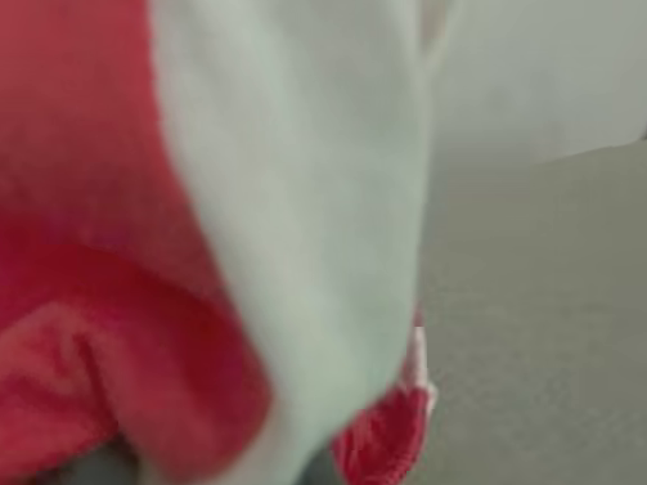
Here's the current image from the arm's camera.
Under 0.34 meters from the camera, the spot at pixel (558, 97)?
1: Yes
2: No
2: No
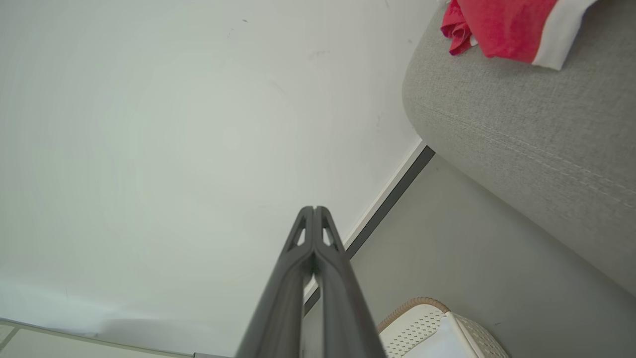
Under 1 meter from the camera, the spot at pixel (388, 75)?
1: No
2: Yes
2: Yes
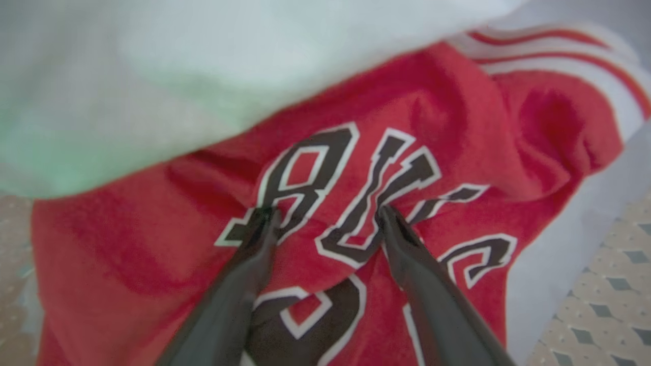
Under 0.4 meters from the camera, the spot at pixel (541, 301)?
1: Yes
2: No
1: Yes
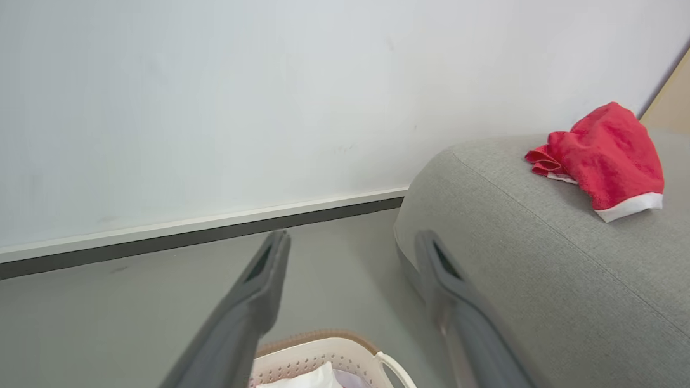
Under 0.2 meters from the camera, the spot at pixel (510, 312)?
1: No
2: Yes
1: No
